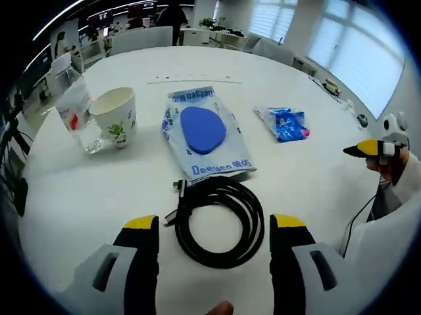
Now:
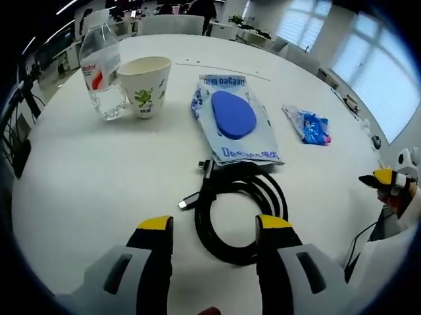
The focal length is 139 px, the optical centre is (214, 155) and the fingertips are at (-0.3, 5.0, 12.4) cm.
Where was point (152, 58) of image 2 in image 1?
[118, 89]
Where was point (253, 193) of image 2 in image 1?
[228, 203]
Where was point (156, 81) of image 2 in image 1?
[124, 114]
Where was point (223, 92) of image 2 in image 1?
[191, 108]
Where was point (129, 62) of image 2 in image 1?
[99, 96]
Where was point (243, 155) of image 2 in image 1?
[213, 170]
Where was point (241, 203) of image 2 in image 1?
[218, 214]
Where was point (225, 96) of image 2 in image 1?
[194, 112]
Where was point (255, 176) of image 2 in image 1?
[228, 186]
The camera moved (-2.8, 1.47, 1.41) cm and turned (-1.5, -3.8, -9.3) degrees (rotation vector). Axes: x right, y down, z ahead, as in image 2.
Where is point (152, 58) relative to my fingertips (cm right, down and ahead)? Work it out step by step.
Match in image 1: (118, 89)
Lens distortion: too large to triangulate
Estimated depth ~ 15.2 cm
Right of the camera ~ -9.2 cm
Down from the camera ~ -14.5 cm
From the fingertips = (right, down, depth) - fingertips = (-9.2, -14.5, 15.2) - (-0.3, 5.0, 12.4) = (-8.9, -19.5, 2.8) cm
Would closing now pinch that exact spot? no
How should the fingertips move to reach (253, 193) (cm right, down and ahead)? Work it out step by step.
Match in image 1: (228, 203)
Lens distortion: too large to triangulate
Estimated depth ~ 15.6 cm
Right of the camera ~ 4.6 cm
Down from the camera ~ 4.5 cm
From the fingertips = (right, down, depth) - fingertips = (4.6, 4.5, 15.6) - (-0.3, 5.0, 12.4) = (4.9, -0.5, 3.2) cm
Would closing now pinch that exact spot? no
